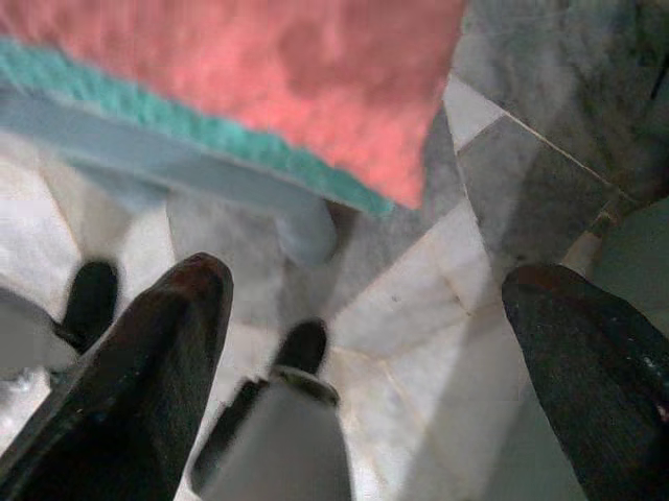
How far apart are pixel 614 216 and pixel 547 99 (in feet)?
0.711

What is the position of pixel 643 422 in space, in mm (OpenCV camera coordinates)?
(44, 25, 61)

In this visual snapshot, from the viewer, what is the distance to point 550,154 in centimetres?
68.8

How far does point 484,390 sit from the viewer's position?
64.6 cm

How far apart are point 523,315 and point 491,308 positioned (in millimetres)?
604

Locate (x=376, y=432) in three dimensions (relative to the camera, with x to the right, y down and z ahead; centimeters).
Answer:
(6.5, 27.4, 63.3)

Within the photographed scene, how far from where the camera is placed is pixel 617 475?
6.9 centimetres

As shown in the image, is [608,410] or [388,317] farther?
[388,317]

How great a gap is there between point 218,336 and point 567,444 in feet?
0.243

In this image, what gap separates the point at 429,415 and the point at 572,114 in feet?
1.767

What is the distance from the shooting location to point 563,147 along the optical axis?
0.691 metres

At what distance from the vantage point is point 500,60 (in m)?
0.702

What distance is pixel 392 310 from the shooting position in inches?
25.58

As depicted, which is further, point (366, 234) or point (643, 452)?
point (366, 234)

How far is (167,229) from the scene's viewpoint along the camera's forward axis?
649mm

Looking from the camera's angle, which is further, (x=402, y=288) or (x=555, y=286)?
(x=402, y=288)

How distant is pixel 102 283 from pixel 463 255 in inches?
20.13

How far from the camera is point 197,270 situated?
0.088 metres

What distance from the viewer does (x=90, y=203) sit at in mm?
649

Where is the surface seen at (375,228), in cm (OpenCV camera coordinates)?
(6.6, -3.1, 65.9)

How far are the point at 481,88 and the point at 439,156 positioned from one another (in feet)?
0.453
